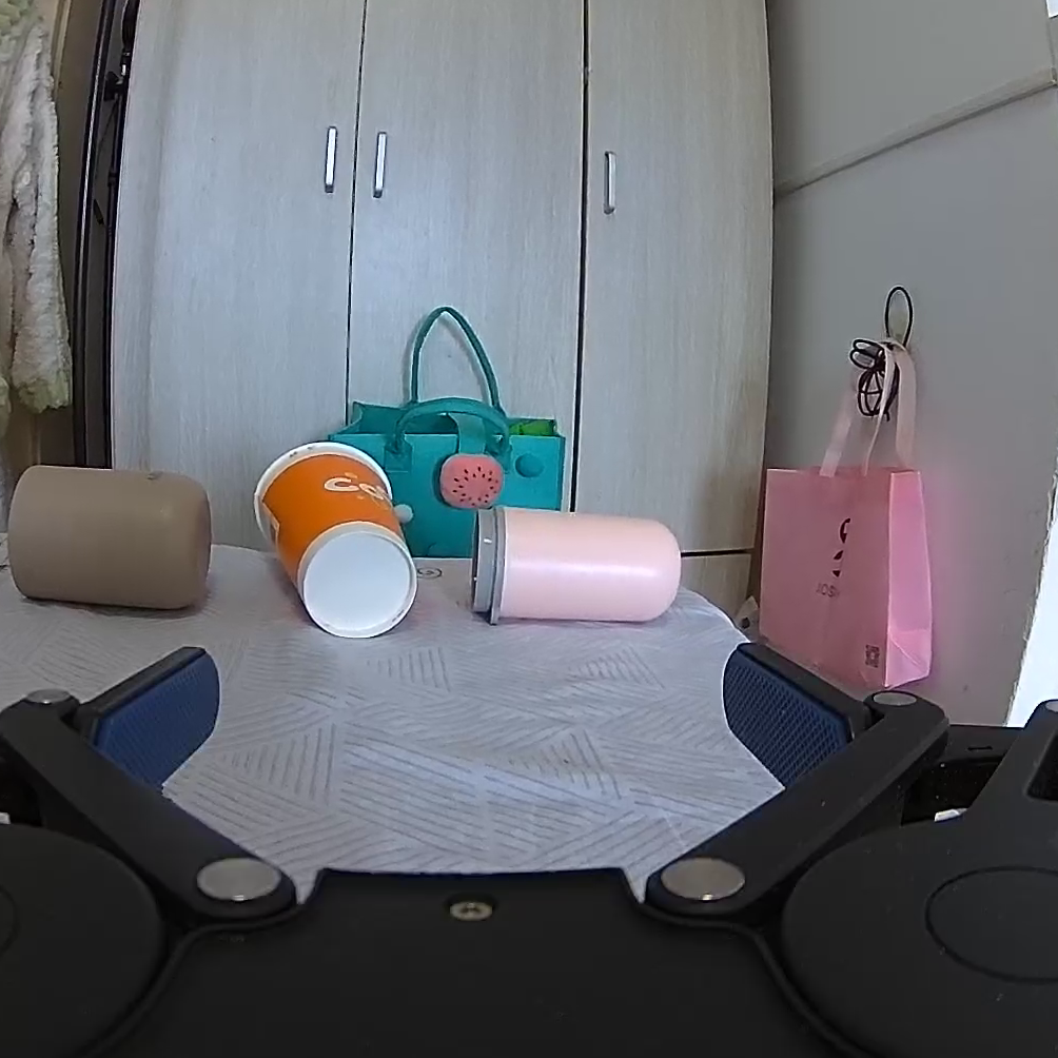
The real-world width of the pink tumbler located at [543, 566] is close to 2.3 inches.
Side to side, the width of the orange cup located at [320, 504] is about 2.6 inches.
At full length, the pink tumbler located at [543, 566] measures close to 4.5 inches.
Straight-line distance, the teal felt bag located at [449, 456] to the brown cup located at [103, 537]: 23.6 inches.
